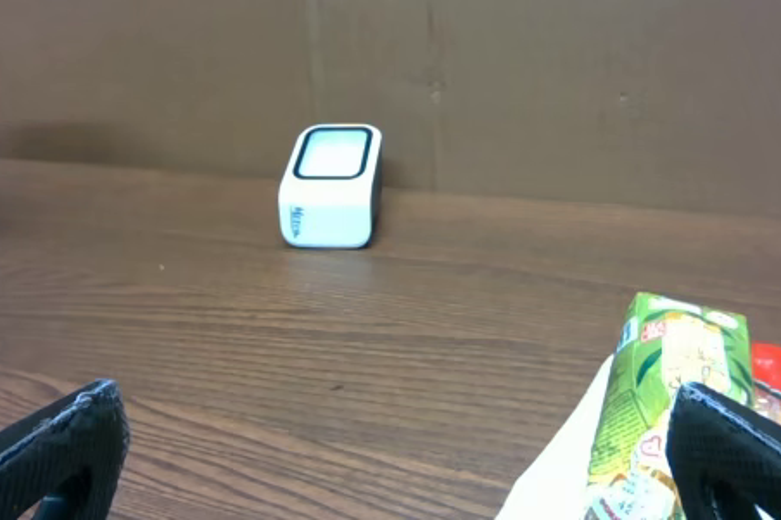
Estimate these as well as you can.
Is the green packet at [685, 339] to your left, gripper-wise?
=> No.
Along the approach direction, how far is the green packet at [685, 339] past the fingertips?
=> Approx. 0.14 m.
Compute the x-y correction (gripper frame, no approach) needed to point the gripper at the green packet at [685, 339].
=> Right 0.13 m, down 0.09 m.
